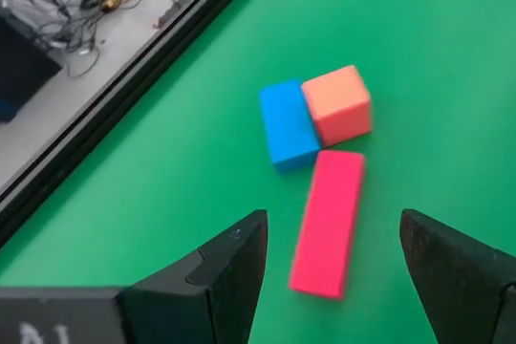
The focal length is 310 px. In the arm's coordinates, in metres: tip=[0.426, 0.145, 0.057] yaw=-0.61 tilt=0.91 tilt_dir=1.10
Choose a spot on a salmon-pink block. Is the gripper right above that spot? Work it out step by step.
Salmon-pink block: pixel (318, 273)
Going straight down, the gripper lands at: (344, 261)
Offset right in the image ≈ -0.012 m
Offset up in the image ≈ -0.005 m
Image right, in the arm's axes = (cos(yaw), sin(yaw)) = (cos(-0.61), sin(-0.61)) = (0.820, -0.573)
Image up, in the arm's axes = (-sin(yaw), cos(yaw)) = (0.573, 0.820)
Move = offset right × image right + offset up × image up = -0.012 × (0.820, -0.573) + (-0.005) × (0.573, 0.820) = (-0.013, 0.003) m
New position = tip + move = (0.426, 0.145) + (-0.013, 0.003) = (0.413, 0.148) m
Distance to move = √((-0.013)² + 0.003²) = 0.013 m
Lined up (within 0.02 m)? 0.013 < 0.02, so yes
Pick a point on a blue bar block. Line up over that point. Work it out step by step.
Blue bar block: pixel (293, 141)
Going straight down, the gripper lands at: (344, 261)
Offset right in the image ≈ -0.025 m
Offset up in the image ≈ 0.072 m
Image right, in the arm's axes = (cos(yaw), sin(yaw)) = (cos(-0.61), sin(-0.61)) = (0.820, -0.573)
Image up, in the arm's axes = (-sin(yaw), cos(yaw)) = (0.573, 0.820)
Move = offset right × image right + offset up × image up = -0.025 × (0.820, -0.573) + 0.072 × (0.573, 0.820) = (0.021, 0.073) m
New position = tip + move = (0.426, 0.145) + (0.021, 0.073) = (0.447, 0.218) m
Distance to move = √(0.021² + 0.073²) = 0.076 m
Lined up to begin with (within 0.02 m)? 0.076 ≥ 0.02, so no
